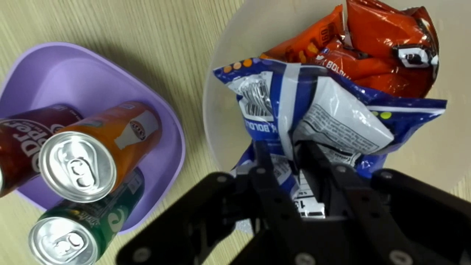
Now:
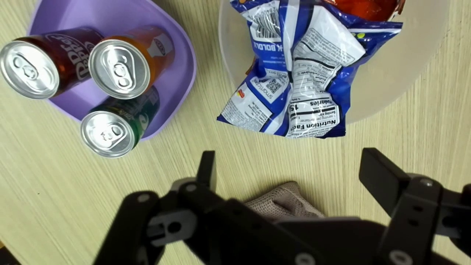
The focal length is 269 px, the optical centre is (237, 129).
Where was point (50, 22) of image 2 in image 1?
[22, 100]
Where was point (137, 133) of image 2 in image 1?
[102, 241]
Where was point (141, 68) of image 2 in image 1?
[105, 164]
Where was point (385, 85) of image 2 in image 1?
[424, 172]
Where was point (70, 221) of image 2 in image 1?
out of view
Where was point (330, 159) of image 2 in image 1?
hidden
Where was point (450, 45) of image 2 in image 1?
out of view
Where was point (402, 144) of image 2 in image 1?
hidden
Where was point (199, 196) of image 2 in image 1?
on the gripper
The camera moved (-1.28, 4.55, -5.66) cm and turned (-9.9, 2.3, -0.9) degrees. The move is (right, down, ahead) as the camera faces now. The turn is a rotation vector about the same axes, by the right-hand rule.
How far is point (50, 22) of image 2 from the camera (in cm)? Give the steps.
Same point in image 1: (22, 100)
Lens distortion: small
With the camera's turn undone = (22, 100) rotated by (9.9, -2.3, 0.9) degrees = (-4, 46)
Disparity in x = -4 - 50 = -54 px
Pixels from centre = -4 - 237 = -241 px
Depth = (focal length × move right - pixels from centre × move ahead) / disparity = (269 × (-1.28) - (-241) × (-5.66)) / (-54) = (-344.32 - 1364.06) / (-54) = -1708.38 / (-54) = 31.6 cm
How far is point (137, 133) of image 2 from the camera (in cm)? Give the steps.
Same point in image 1: (102, 241)
Lens distortion: small
With the camera's turn undone = (102, 241) rotated by (9.9, -2.3, 0.9) degrees = (95, 189)
Disparity in y = 189 - 133 = 56 px
Pixels from centre = 189 - 129 = 60 px
Depth = (focal length × move down - pixels from centre × move ahead) / disparity = (269 × 4.55 - 60 × (-5.66)) / 56 = (1223.95 - (-339.6)) / 56 = 1563.55 / 56 = 27.9 cm
